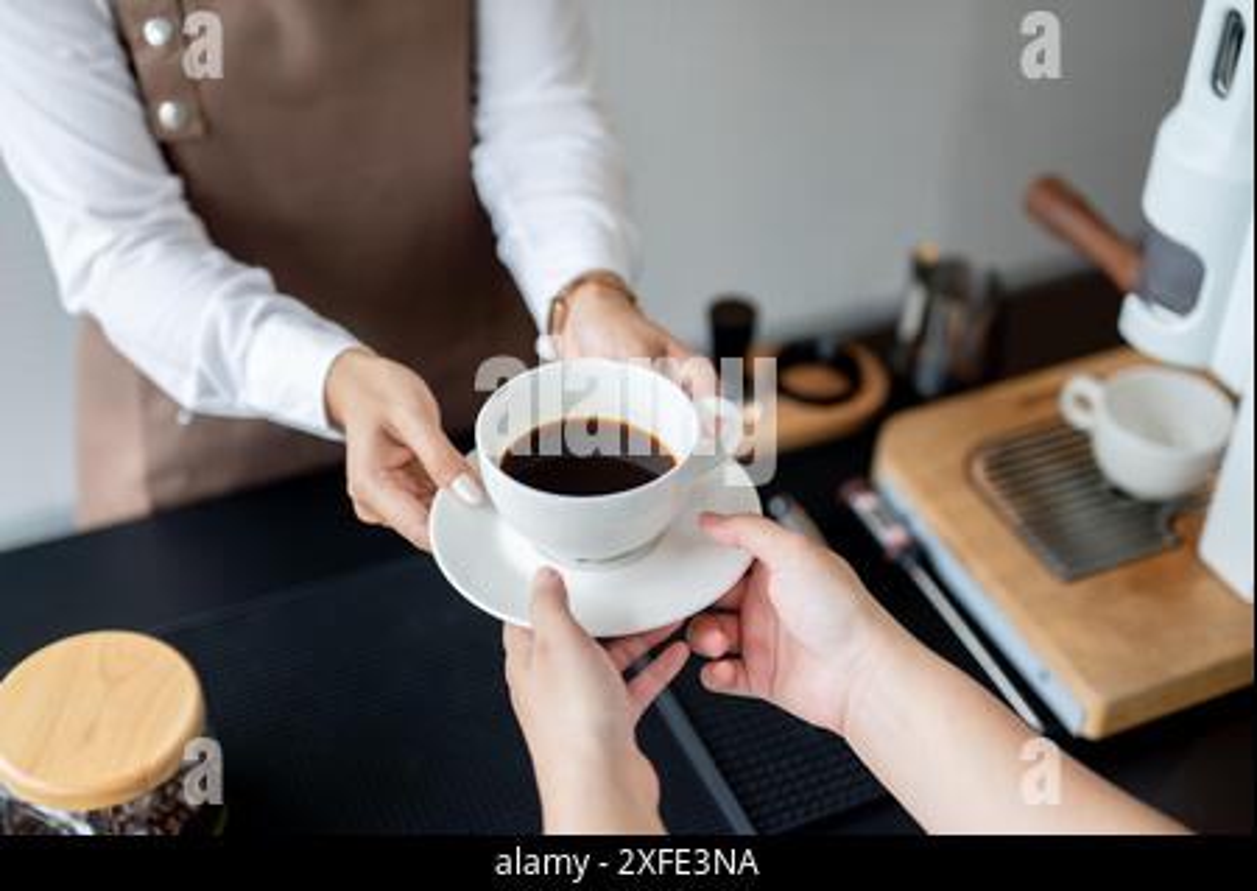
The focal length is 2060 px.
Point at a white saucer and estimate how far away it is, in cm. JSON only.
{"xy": [599, 587], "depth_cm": 97.1}
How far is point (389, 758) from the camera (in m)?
1.144
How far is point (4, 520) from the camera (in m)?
0.980
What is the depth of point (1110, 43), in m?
1.031
